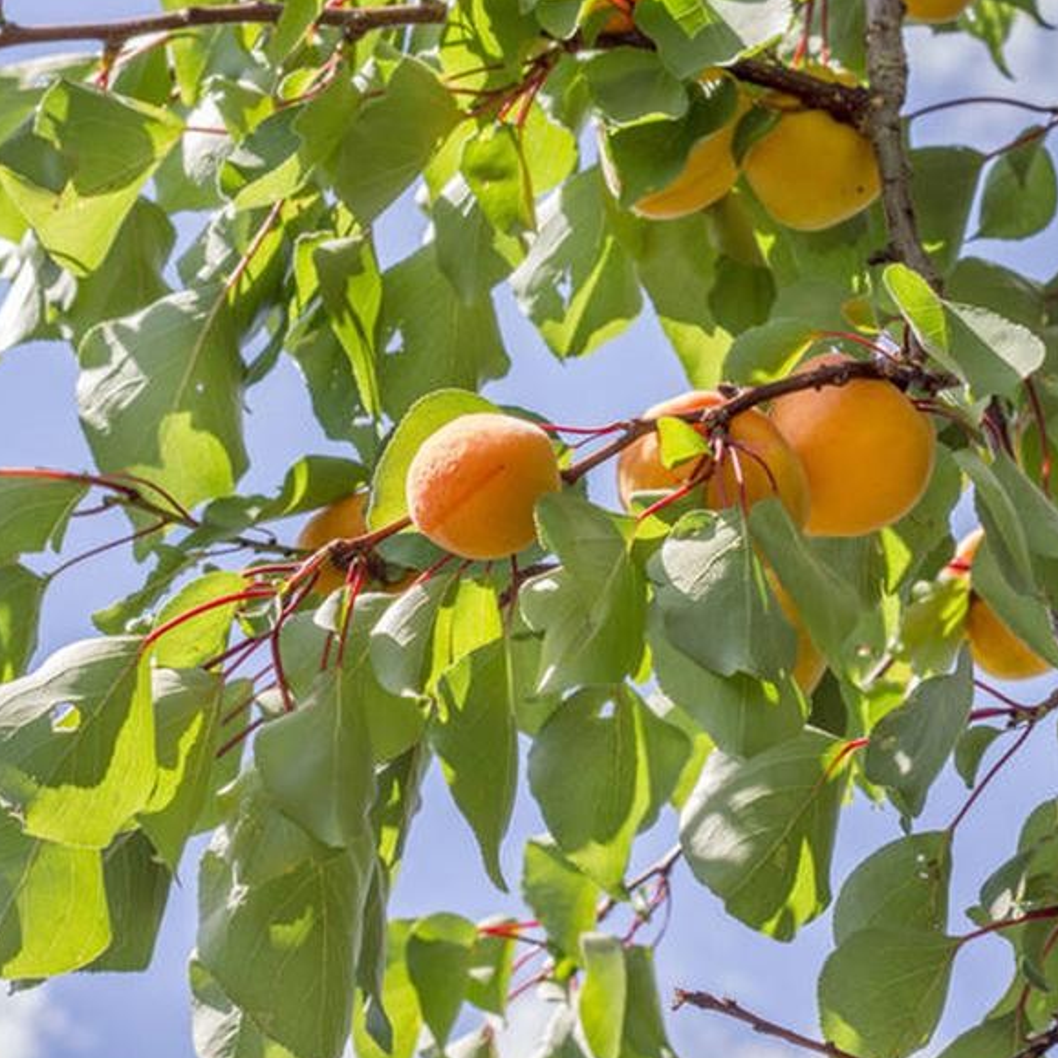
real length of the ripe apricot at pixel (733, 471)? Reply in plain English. Measured end to end, the ripe apricot at pixel (733, 471) is approximately 44 mm.
